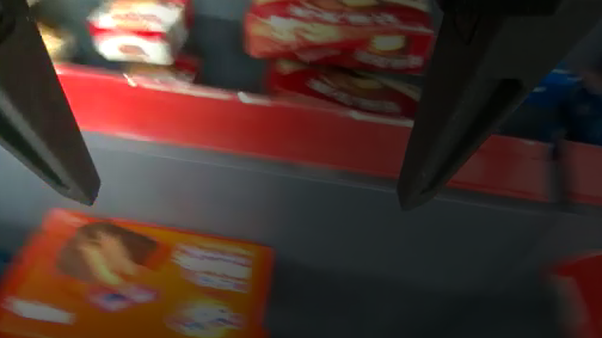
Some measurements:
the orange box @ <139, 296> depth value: 0.281m
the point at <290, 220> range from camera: 0.303m
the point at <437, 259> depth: 0.321m
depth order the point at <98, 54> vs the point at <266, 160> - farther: the point at <98, 54>
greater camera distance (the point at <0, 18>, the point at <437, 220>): the point at <437, 220>
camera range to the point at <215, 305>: 0.289m
